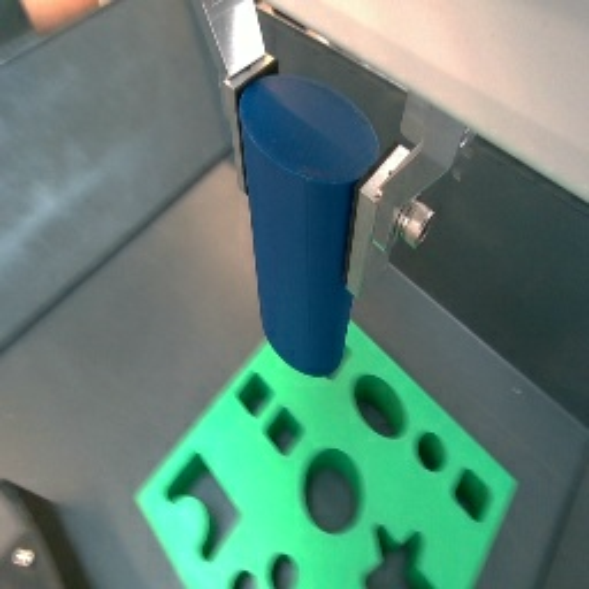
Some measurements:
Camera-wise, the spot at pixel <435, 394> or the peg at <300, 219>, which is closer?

The peg at <300, 219>.

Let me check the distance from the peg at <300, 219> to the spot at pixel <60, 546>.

Around 12.9 inches.

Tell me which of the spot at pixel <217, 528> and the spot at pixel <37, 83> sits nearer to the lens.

The spot at pixel <217, 528>.

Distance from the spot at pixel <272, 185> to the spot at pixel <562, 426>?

Around 15.6 inches.

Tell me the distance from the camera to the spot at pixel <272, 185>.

Around 4.6 inches.

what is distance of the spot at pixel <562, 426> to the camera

Around 14.2 inches.

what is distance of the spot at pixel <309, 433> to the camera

Around 12.5 inches.

